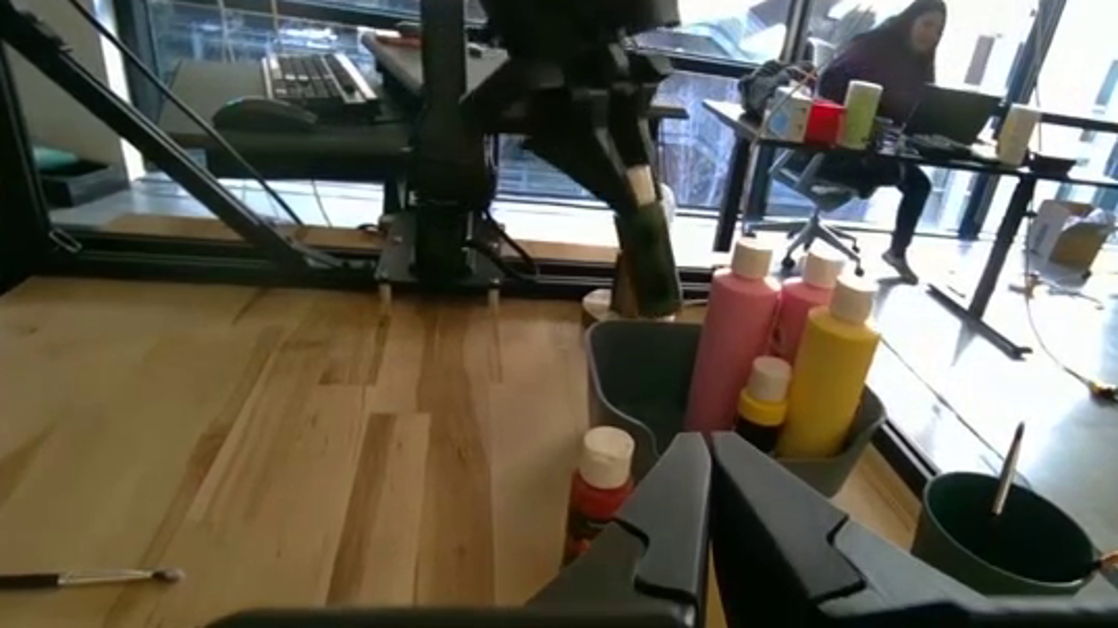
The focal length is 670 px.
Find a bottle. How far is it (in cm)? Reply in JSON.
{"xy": [840, 339], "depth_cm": 43.1}
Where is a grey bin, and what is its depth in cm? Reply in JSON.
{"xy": [643, 350], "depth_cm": 54.5}
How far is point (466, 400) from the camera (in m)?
0.55
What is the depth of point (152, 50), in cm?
288.8
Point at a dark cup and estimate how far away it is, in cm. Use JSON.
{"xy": [1021, 552], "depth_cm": 35.7}
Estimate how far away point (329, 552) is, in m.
0.39
